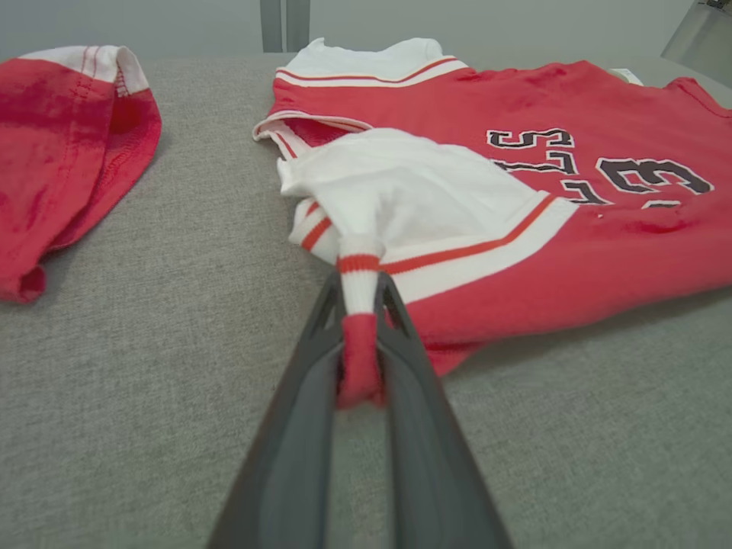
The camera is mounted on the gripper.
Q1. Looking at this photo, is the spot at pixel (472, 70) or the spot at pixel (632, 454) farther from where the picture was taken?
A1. I think the spot at pixel (472, 70).

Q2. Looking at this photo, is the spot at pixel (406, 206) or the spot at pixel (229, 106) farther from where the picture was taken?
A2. I think the spot at pixel (229, 106).

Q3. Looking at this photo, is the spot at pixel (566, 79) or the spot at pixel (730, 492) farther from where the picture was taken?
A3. I think the spot at pixel (566, 79).

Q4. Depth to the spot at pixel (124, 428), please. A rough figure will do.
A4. Its depth is about 5 inches.

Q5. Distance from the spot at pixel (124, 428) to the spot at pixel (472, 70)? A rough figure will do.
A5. roughly 13 inches

